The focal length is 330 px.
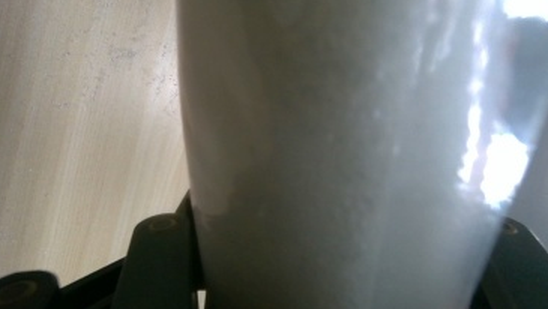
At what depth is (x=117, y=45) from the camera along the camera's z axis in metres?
0.175

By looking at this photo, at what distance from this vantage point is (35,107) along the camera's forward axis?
140 mm

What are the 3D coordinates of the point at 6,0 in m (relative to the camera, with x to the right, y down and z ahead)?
(-0.097, -0.056, 0.119)

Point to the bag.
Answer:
(338, 140)

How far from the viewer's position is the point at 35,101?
139mm

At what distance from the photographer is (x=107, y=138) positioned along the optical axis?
0.187m

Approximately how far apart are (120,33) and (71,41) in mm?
31

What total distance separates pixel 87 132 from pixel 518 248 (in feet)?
0.605

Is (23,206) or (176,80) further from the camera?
(176,80)

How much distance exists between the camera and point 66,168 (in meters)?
0.166

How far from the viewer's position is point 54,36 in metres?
0.140

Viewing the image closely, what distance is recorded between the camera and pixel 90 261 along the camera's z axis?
0.204m

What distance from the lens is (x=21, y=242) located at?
153mm

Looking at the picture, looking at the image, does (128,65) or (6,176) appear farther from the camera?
(128,65)

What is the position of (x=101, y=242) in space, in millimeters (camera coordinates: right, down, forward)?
(-109, 55, 208)

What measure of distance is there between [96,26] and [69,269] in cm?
13.5
